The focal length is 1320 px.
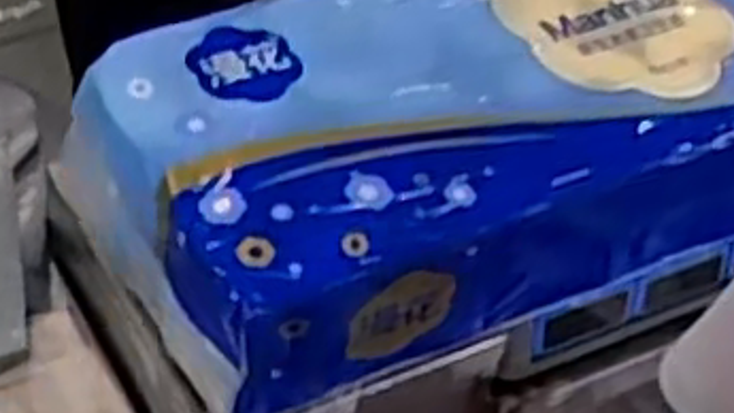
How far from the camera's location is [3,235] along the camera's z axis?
2.755ft

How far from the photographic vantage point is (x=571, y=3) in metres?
0.845

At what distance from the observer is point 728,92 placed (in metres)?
0.810

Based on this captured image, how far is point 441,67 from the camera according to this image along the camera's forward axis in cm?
78.0

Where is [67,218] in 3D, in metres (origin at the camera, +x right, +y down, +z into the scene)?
(-0.195, 0.008, 0.848)

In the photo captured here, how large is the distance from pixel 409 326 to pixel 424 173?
8.7 centimetres

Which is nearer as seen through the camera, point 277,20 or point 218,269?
point 218,269

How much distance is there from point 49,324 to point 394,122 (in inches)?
10.54

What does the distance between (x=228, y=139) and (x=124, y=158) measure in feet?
0.197

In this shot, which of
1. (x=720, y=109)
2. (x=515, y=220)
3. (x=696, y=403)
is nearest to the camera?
(x=696, y=403)

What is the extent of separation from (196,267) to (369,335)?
0.108 metres

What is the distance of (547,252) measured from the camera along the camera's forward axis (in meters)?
0.767

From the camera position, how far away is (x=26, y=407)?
80.1cm

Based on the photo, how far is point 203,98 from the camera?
28.94 inches

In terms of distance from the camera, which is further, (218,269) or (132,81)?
(132,81)

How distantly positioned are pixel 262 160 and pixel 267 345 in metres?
0.099

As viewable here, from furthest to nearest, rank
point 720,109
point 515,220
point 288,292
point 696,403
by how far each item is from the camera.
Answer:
1. point 720,109
2. point 515,220
3. point 288,292
4. point 696,403

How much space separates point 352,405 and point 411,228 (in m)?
0.125

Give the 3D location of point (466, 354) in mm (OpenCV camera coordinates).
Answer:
(59, 88, 805)

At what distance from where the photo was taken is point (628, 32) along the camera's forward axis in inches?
32.61

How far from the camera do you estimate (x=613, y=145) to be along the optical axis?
76.4 centimetres

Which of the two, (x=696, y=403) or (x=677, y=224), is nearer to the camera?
(x=696, y=403)

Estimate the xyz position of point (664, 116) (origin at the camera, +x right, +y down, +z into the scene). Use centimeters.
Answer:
(17.1, -5.3, 78.6)
